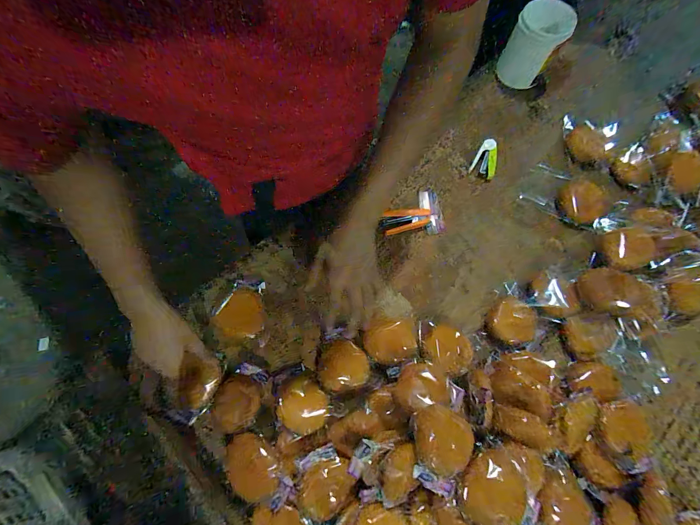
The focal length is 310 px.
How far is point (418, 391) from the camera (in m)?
0.473
